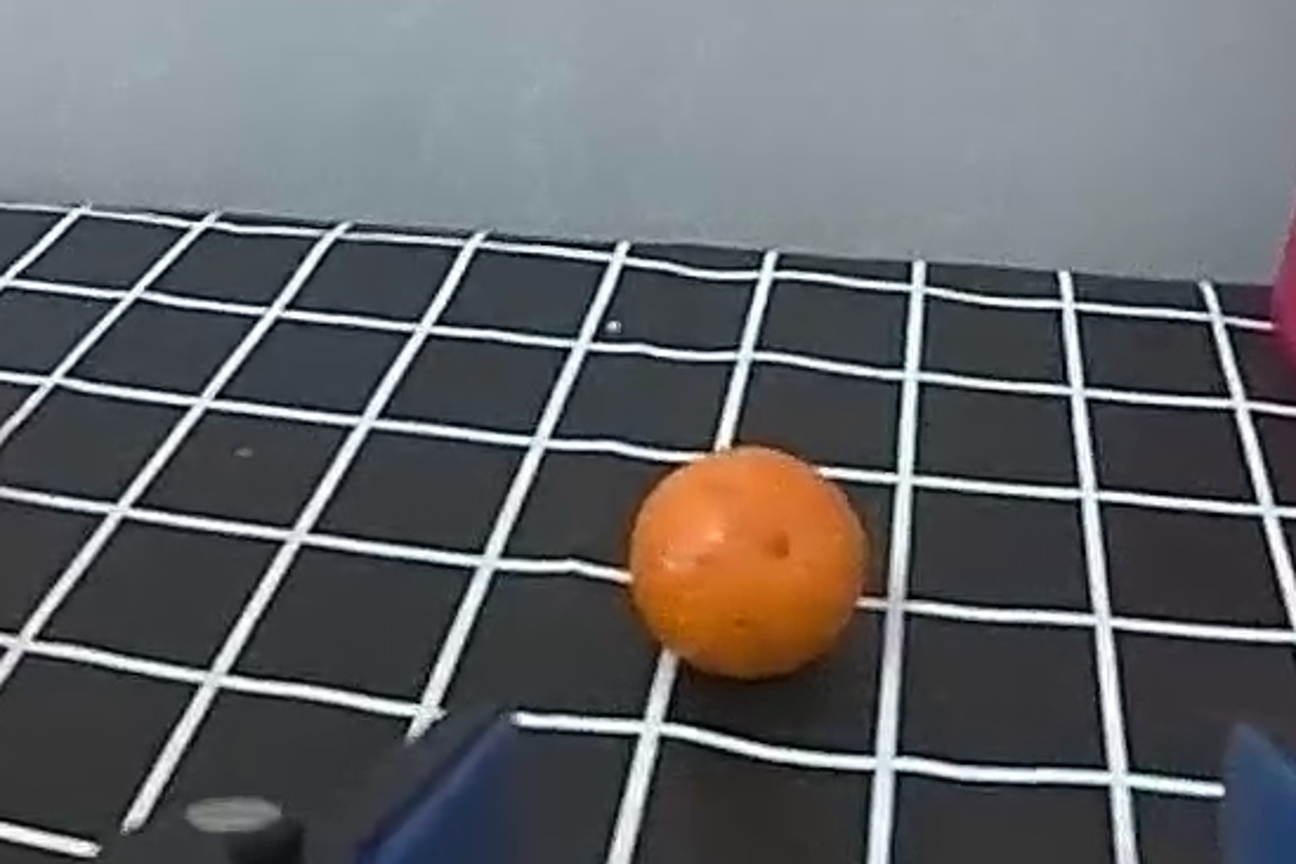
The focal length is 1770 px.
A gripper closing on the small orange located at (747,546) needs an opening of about 3.9 cm.
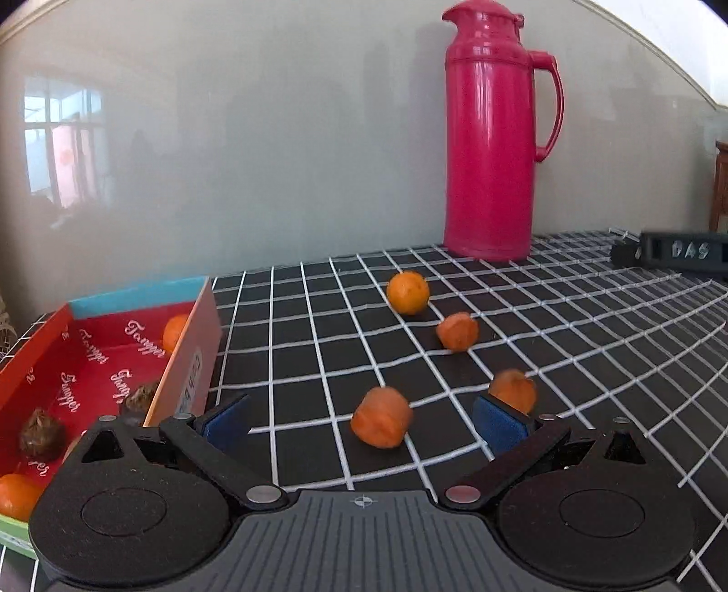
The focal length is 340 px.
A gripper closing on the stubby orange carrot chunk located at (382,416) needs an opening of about 2.8 cm.
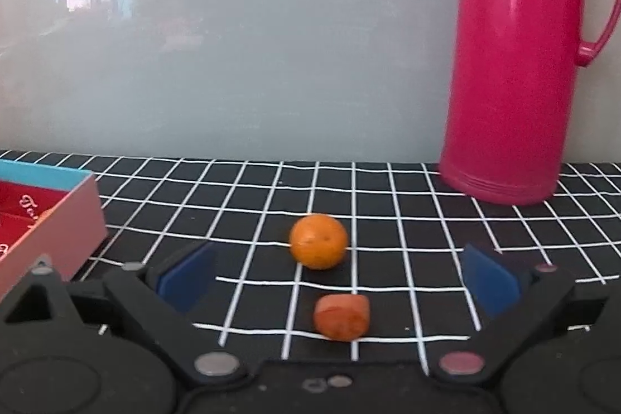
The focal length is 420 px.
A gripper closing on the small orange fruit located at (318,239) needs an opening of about 3.9 cm.
